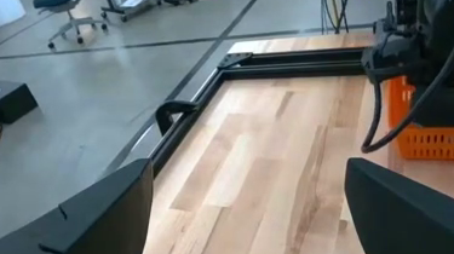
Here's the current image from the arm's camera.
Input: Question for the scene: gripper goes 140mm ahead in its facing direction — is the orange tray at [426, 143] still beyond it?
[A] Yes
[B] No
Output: [A]
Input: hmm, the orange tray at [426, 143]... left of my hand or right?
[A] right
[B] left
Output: [A]
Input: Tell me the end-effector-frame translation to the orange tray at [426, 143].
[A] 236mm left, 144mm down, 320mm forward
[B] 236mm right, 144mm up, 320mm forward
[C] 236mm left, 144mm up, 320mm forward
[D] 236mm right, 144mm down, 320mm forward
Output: [D]
